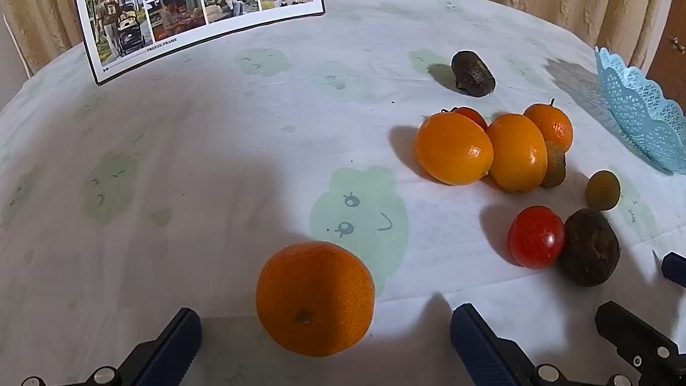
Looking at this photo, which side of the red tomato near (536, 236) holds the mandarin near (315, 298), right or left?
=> left
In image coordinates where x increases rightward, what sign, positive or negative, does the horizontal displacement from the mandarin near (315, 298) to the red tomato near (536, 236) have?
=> positive
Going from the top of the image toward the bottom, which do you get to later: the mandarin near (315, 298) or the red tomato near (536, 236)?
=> the mandarin
